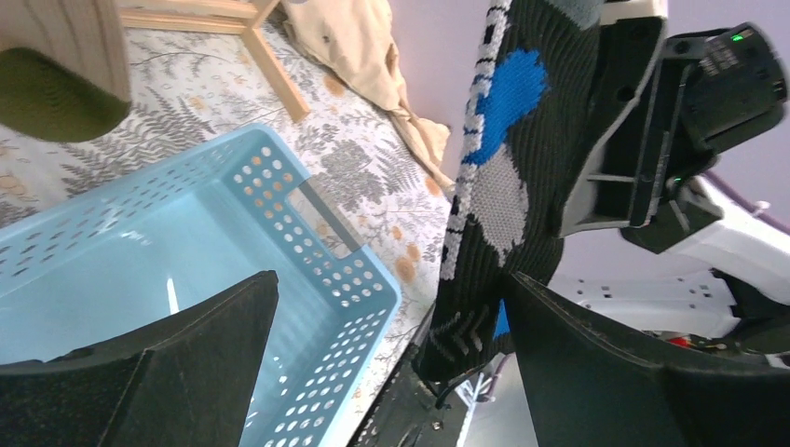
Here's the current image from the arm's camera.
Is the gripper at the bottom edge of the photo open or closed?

It is open.

What's the distance from the claw tips to the spot at pixel [522, 168] (centimeters)?

6.1 cm

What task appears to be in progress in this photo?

A robot appears to be handling fabric items near a container.

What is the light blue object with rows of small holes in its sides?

A plastic basket.

